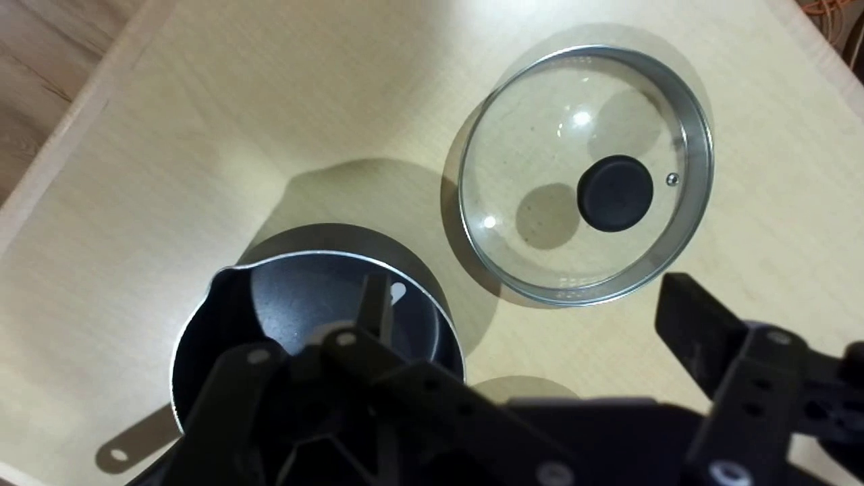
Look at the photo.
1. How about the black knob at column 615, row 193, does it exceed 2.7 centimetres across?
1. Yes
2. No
1
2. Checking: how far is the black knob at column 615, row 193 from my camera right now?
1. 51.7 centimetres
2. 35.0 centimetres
2
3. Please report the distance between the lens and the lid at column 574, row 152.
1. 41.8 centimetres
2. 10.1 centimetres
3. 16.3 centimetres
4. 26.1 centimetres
1
